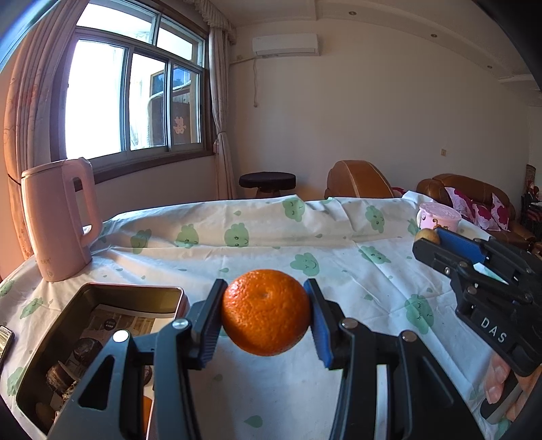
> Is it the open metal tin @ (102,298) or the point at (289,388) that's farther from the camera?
the open metal tin @ (102,298)
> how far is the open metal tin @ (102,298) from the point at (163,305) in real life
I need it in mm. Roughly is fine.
around 94 millimeters
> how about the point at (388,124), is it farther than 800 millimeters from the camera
yes
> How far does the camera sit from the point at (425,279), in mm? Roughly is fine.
around 244 millimeters
